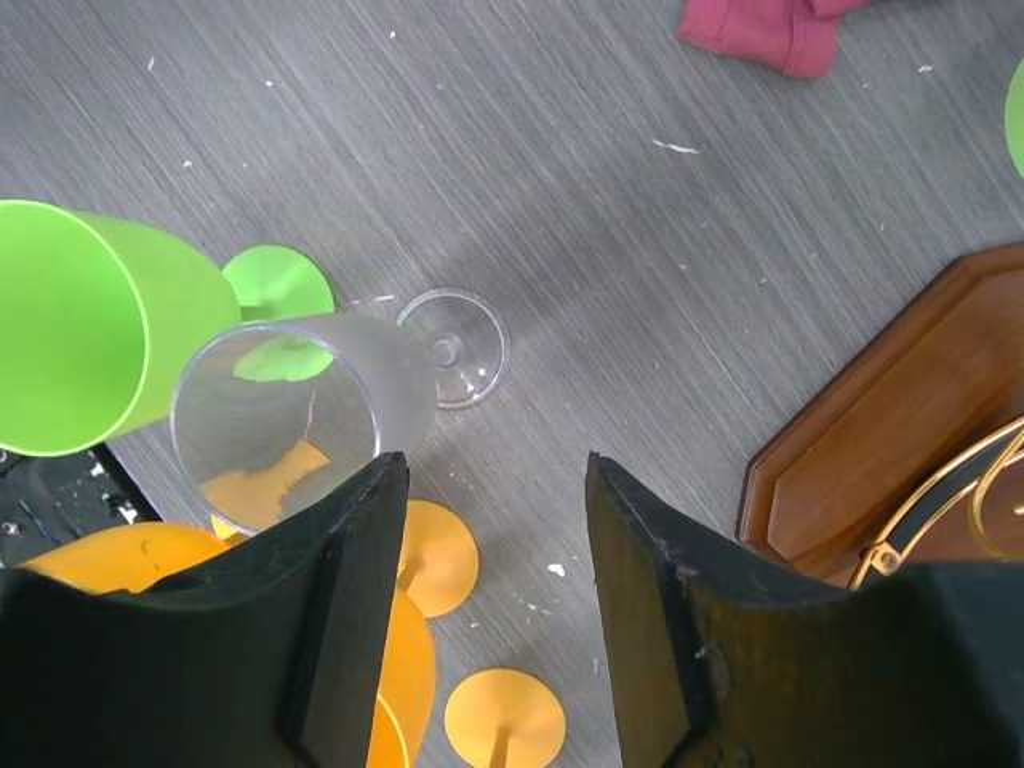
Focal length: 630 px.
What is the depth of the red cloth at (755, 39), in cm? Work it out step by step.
Real span ≈ 7.0 cm
Edges: (684, 39), (836, 39)
Apparent span = 836 - 684 = 152 px
Depth = focal length × real span / apparent span = 630 × 7.0 / 152 = 29.0 cm
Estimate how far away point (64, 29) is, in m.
0.347
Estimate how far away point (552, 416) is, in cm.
35.3
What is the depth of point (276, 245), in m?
0.353
